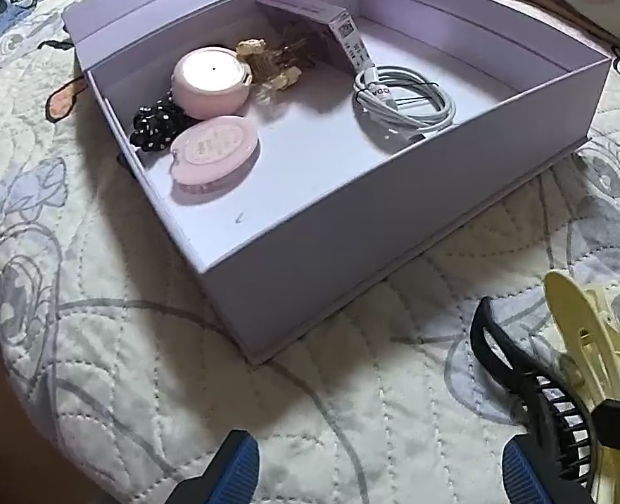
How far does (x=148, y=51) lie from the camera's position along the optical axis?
0.261 meters

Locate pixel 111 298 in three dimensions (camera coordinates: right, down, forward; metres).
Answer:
(-0.088, 0.017, 0.176)

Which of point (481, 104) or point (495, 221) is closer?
point (495, 221)

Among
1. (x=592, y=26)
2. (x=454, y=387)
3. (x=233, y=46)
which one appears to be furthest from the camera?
(x=592, y=26)

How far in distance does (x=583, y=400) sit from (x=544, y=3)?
0.425 m

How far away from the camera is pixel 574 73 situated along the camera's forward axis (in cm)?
15.9

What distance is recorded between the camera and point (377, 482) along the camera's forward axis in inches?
4.94

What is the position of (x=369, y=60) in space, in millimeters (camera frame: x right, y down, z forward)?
(34, -125, 259)

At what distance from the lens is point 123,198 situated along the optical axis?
22.2cm

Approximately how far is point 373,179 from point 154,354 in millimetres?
105

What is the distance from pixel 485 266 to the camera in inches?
6.92

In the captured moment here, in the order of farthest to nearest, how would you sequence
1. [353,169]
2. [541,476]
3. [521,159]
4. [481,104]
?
[481,104] → [353,169] → [521,159] → [541,476]

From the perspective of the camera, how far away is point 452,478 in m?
0.122

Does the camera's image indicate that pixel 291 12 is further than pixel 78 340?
Yes

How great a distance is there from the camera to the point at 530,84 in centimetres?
22.7

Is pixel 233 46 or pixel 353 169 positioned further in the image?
pixel 233 46

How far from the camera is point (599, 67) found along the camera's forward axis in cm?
16.7

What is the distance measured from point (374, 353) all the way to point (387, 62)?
211 mm

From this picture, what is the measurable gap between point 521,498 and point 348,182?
3.96 inches

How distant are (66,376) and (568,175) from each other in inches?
10.59

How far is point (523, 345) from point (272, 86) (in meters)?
0.213

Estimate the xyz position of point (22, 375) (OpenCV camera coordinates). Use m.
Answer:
(-0.139, 0.050, 0.166)

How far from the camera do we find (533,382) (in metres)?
0.134
